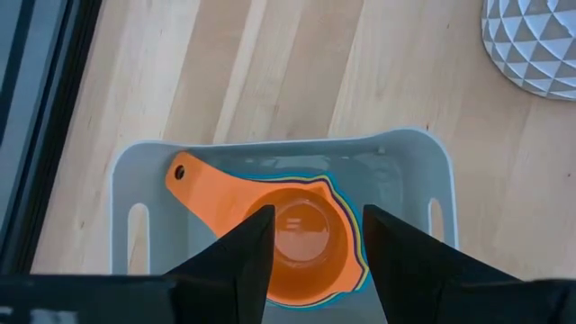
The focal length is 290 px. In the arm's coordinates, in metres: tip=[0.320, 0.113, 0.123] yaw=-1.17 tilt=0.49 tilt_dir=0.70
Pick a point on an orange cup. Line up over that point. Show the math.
Orange cup: pixel (297, 236)
Where the gripper would land: (324, 210)
Error right in the image ≈ -0.016 m
Error up in the image ≈ -0.016 m
Image right, in the arm's axes = (cos(yaw), sin(yaw)) = (cos(-1.17), sin(-1.17)) = (0.390, -0.921)
Image up, in the arm's axes = (-sin(yaw), cos(yaw)) = (0.921, 0.390)
Move = error right × image right + error up × image up = -0.016 × (0.390, -0.921) + (-0.016) × (0.921, 0.390) = (-0.021, 0.008) m
New position = tip + move = (0.320, 0.113) + (-0.021, 0.008) = (0.299, 0.121) m
Length of the move = √((-0.021)² + 0.008²) = 0.022 m
Lined up before moving (within 0.02 m)? 0.022 ≥ 0.02, so no
